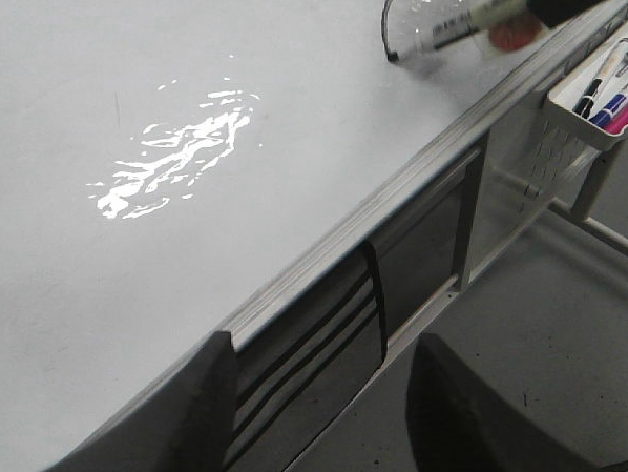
* **pixel (621, 315) depth:** 112 cm.
* **closer to viewer pixel (471, 292) vs pixel (131, 362):** Pixel (131, 362).
* **distance from camera to pixel (321, 395):** 56 cm.
* **Distance (pixel (574, 25), pixel (131, 362)):** 39 cm.
* **depth difference (pixel (270, 432) farther than pixel (574, 25)):** 13 cm.
* **range to pixel (591, 449):** 99 cm.
